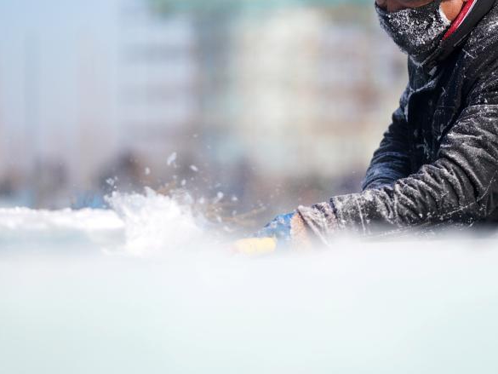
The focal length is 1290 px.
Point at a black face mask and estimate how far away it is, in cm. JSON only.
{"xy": [415, 28], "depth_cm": 244.0}
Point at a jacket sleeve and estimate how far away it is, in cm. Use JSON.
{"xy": [469, 148], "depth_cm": 220.7}
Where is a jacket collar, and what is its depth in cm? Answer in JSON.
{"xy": [466, 21], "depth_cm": 238.1}
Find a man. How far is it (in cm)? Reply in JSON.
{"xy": [477, 88], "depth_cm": 228.2}
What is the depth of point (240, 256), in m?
2.044
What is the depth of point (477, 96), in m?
2.269
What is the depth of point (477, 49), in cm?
230.9
